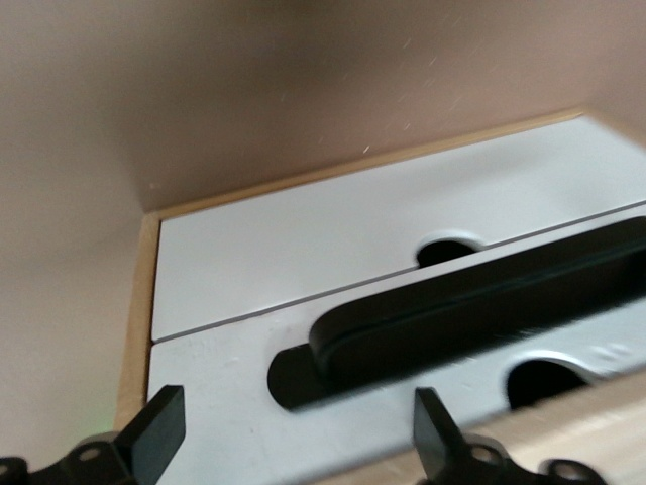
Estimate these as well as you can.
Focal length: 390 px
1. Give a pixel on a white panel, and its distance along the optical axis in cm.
233,375, 18.5 centimetres
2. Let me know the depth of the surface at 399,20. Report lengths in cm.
23.2 centimetres
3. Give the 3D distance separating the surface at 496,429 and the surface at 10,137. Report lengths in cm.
28.4 centimetres
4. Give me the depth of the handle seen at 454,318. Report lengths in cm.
16.5 centimetres
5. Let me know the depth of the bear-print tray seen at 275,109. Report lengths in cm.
The camera can't see the bear-print tray from here.
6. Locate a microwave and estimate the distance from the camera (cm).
I can't find the microwave in this picture.
